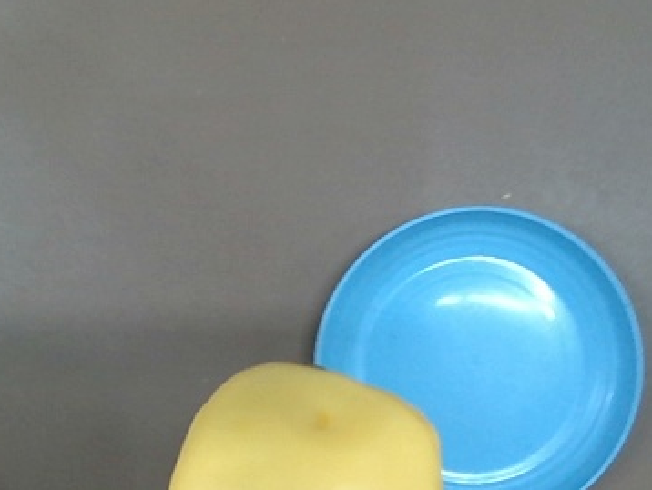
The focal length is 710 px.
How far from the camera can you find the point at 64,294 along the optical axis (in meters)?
0.477

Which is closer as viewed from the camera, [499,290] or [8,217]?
[499,290]

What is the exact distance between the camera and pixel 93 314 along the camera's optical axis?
47.4 centimetres

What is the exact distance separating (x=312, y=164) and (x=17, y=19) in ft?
0.722

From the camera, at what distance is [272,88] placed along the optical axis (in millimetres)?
466

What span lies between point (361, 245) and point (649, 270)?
0.181 m

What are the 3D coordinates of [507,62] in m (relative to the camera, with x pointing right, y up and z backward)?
(0.114, 0.113, -0.448)

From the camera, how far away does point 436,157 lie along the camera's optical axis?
0.450 metres

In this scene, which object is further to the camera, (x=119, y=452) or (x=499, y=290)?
(x=119, y=452)

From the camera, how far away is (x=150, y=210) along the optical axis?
0.473 metres

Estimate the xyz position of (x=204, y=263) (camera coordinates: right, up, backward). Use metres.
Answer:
(-0.078, -0.013, -0.466)

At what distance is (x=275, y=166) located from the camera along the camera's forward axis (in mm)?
463

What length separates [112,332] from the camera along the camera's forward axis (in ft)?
1.548

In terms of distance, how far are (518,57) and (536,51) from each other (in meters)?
0.012

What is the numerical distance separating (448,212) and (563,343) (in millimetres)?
109

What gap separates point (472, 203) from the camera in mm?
446

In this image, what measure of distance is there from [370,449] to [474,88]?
363 mm

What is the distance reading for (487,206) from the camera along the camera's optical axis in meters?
0.420

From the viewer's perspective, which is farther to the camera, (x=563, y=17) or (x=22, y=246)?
(x=22, y=246)

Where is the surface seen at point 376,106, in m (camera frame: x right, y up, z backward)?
(0.032, 0.087, -0.457)

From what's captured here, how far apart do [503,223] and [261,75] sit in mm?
181
